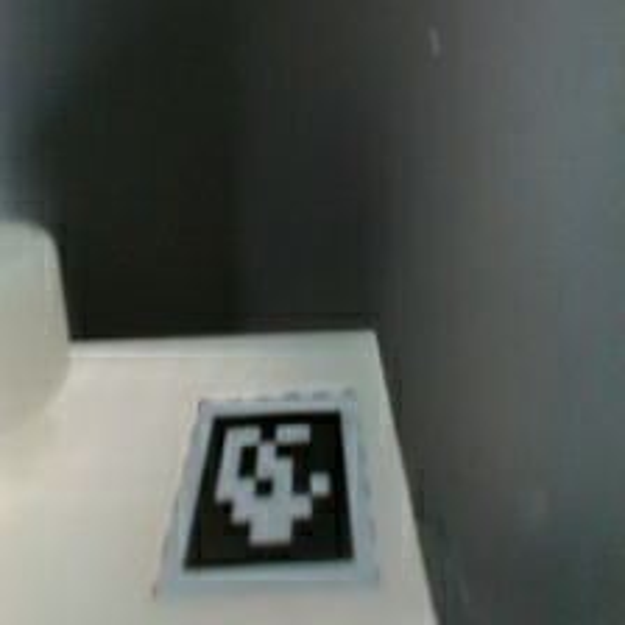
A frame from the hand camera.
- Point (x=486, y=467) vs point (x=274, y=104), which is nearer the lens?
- Point (x=274, y=104).
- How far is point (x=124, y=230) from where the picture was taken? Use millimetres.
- 115 millimeters.
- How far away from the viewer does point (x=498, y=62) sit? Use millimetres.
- 117 millimeters.
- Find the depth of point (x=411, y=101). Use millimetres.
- 116 millimeters.
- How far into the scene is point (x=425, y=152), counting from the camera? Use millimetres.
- 119 millimeters.
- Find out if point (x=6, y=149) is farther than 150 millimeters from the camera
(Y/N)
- N.
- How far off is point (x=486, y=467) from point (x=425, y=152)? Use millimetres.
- 64 millimeters.
